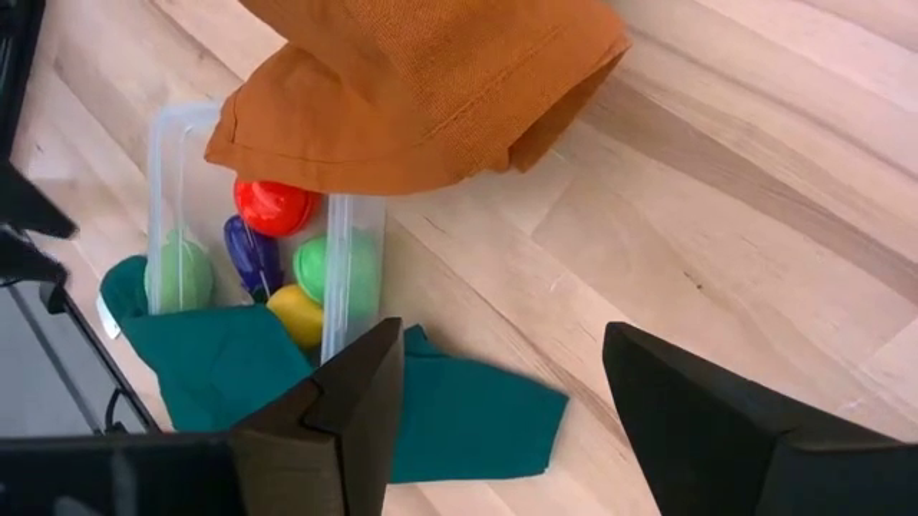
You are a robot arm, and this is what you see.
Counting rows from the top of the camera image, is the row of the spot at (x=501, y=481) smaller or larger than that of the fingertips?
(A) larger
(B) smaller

(A) larger

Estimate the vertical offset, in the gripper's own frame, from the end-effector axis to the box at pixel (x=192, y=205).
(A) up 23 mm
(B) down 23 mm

(B) down 23 mm

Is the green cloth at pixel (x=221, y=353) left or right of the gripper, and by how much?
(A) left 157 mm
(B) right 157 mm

(A) left 157 mm

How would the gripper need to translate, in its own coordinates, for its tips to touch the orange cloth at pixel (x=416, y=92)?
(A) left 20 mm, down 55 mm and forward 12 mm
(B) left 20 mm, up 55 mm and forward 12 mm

(B) left 20 mm, up 55 mm and forward 12 mm

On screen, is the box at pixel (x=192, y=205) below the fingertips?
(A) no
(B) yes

(A) no

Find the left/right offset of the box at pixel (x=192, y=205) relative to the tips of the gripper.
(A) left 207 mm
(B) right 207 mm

(A) left 207 mm

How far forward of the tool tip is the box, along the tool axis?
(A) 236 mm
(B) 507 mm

(A) 236 mm

